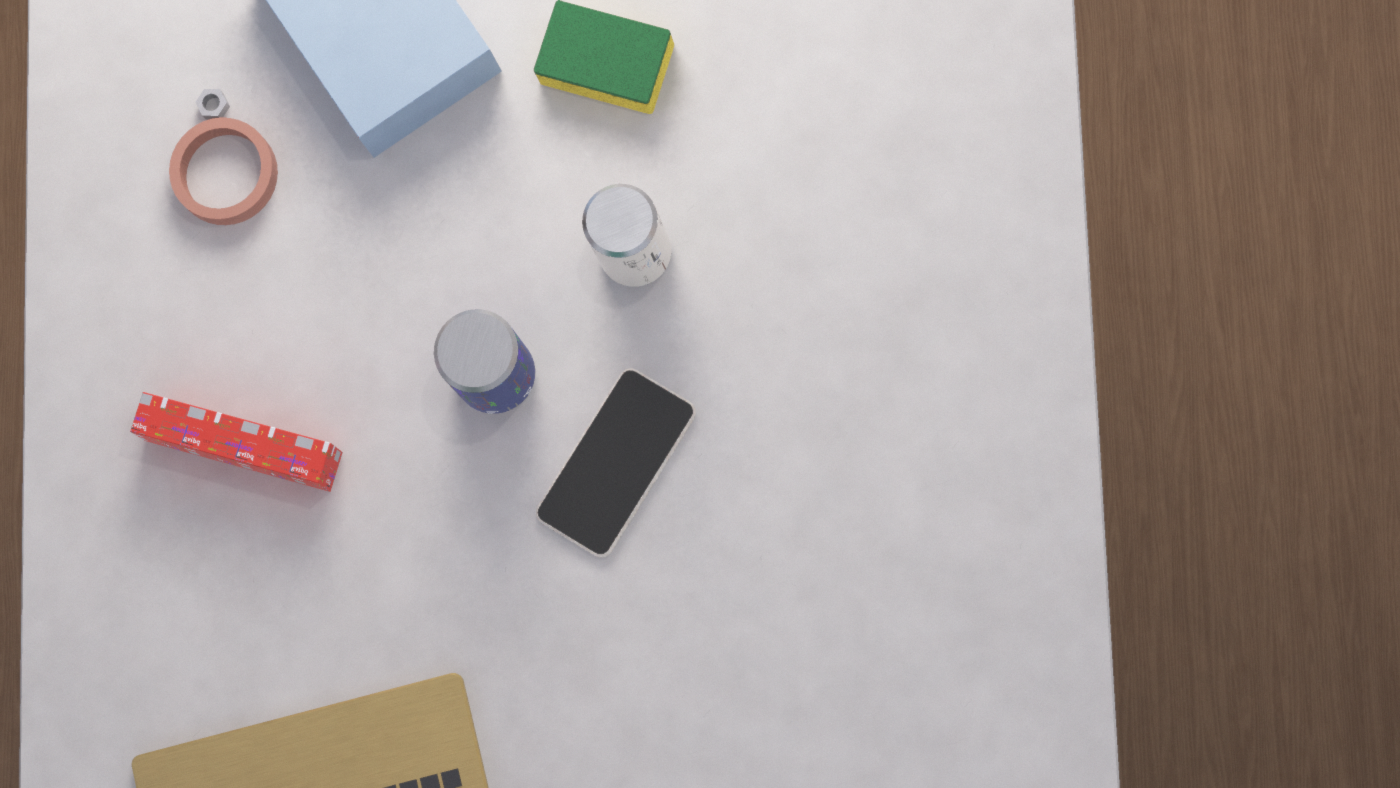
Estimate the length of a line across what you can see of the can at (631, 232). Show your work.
Real size ≈ 6.4 cm
Endpoints: (594, 251), (660, 218)
Size in pixels = √((660 - 594)² + (251 - 218)²) = 74 px
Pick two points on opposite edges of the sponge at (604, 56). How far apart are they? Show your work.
Real size ≈ 11.6 cm
Endpoints: (543, 40), (665, 73)
Size in pixels = √((665 - 543)² + (73 - 40)²) = 126 px
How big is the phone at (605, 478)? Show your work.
Real size ≈ 16.1 cm
Endpoints: (568, 539), (663, 386)
Size in pixels = √((663 - 568)² + (539 - 386)²) = 180 px
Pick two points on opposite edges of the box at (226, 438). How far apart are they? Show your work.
Real size ≈ 18.7 cm
Endpoints: (136, 413), (336, 469)
Size in pixels = √((336 - 136)² + (469 - 413)²) = 208 px
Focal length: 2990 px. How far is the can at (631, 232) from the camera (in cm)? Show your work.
Distance = focal length · real size / size in pixels = 2990 · 6.4 / 74 = 258.6 cm
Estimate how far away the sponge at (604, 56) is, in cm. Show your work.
Distance = focal length · real size / size in pixels = 2990 · 11.6 / 126 = 275.3 cm
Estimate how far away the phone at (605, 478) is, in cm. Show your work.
Distance = focal length · real size / size in pixels = 2990 · 16.1 / 180 = 267.4 cm
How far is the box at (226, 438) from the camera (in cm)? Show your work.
Distance = focal length · real size / size in pixels = 2990 · 18.7 / 208 = 268.8 cm
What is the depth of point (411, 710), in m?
2.63
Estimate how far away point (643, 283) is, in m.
2.68
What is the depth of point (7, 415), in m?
3.62
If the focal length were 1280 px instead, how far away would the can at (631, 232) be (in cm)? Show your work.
Distance = focal length · real size / size in pixels = 1280 · 6.4 / 74 = 110.7 cm
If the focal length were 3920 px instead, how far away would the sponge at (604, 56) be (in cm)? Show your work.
Distance = focal length · real size / size in pixels = 3920 · 11.6 / 126 = 360.9 cm
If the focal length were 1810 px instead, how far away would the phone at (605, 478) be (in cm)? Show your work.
Distance = focal length · real size / size in pixels = 1810 · 16.1 / 180 = 161.9 cm
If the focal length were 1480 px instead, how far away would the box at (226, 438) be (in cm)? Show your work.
Distance = focal length · real size / size in pixels = 1480 · 18.7 / 208 = 133.1 cm
